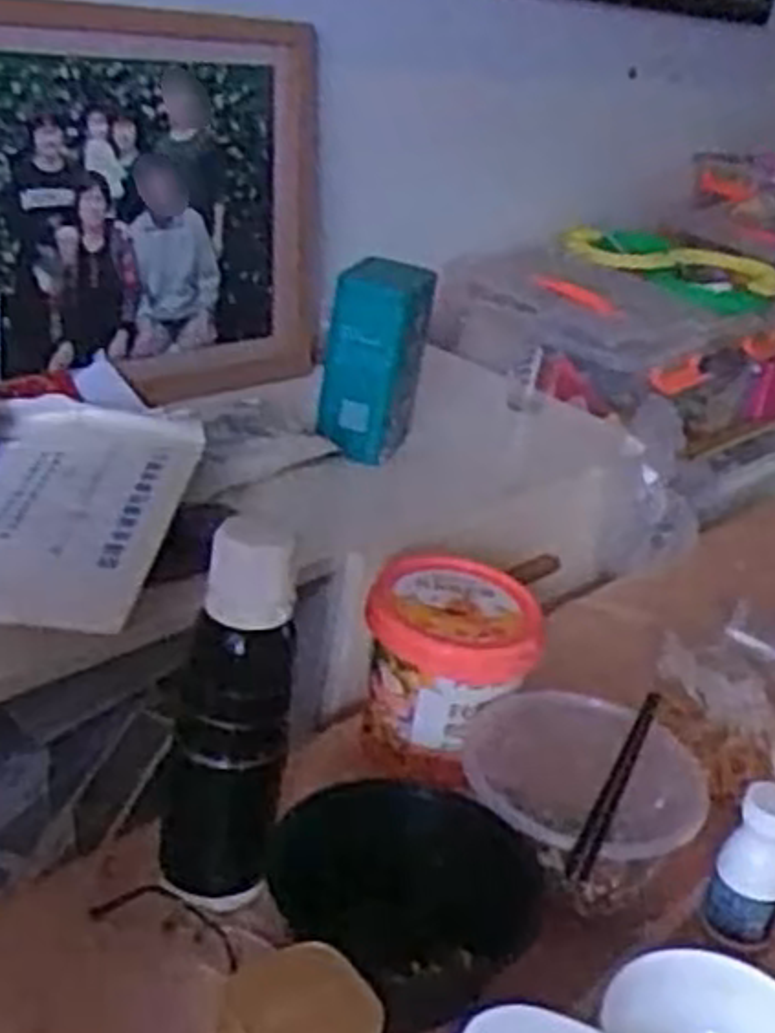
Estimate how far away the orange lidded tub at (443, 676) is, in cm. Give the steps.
Opposite edges: (453, 554), (453, 777)
Real size ≈ 17.5 cm
Apparent size = 777 − 554 = 223 px
Focal length ≈ 1270 px
Distance = focal length × real size / apparent size = 1270 × 17.5 / 223 = 99.7 cm
